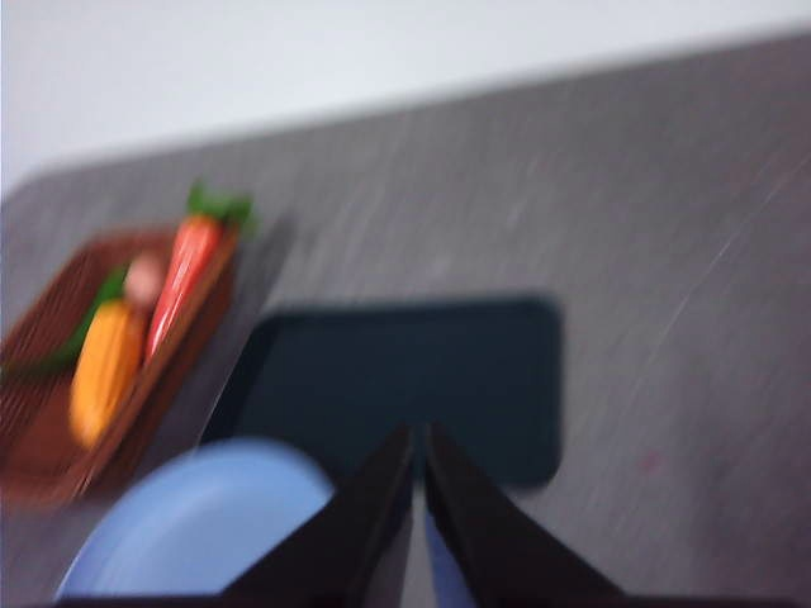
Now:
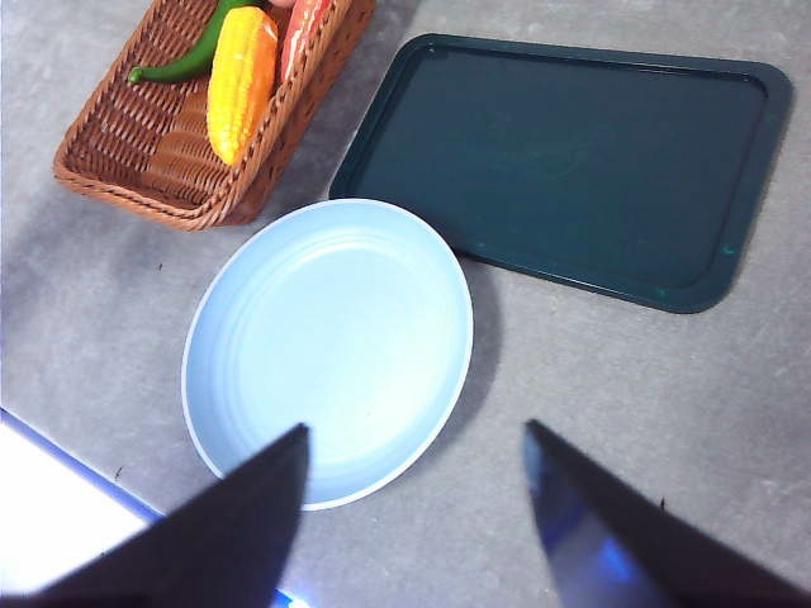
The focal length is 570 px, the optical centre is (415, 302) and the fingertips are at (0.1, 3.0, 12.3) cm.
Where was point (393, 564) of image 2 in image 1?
out of view
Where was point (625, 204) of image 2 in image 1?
[463, 410]
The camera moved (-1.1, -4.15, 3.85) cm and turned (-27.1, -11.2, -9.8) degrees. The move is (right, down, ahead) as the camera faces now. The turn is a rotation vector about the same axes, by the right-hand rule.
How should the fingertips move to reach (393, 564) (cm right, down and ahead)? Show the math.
Match in image 1: out of view, so can't triangulate
Estimated depth ≈ 31.0 cm
Right of the camera = (x − centre x) × depth ÷ focal length = (393 − 415) × 31.0 ÷ 570 = -1.2 cm
Down from the camera = (y − centre y) × depth ÷ focal length = (564 − 302) × 31.0 ÷ 570 = 14.2 cm
From the fingertips = (right, down, depth) − fingertips = (-1.2, 14.2, 31.0) − (0.1, 3.0, 12.3) = (-1.3, 11.2, 18.7) cm
Between the fingers? no
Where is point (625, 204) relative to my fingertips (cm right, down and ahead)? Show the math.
Match in image 1: (463, 410)
Lens distortion: small
Corrected for the turn = (463, 410) rotated by (27.1, 11.2, 9.8) degrees = (586, 151)
Shift in y = 151 − 204 = -53 px
Pixels from centre = 151 − 302 = -151 px
Depth = (focal length × move down − pixels from centre × move ahead) ÷ shift = (570 × (-4.15) − (-151) × 3.85) ÷ (-53) = (-2365.5 − (-581.35)) ÷ (-53) = -1784.15 ÷ (-53) = 33.7 cm
Right of the camera = (x − centre x) × depth ÷ focal length = (625 − 415) × 33.7 ÷ 570 = 12.4 cm
Down from the camera = (y − centre y) × depth ÷ focal length = (204 − 302) × 33.7 ÷ 570 = -5.8 cm
From the fingertips = (right, down, depth) − fingertips = (12.4, -5.8, 33.7) − (0.1, 3.0, 12.3) = (12.3, -8.8, 21.4) cm
Between the fingers? no
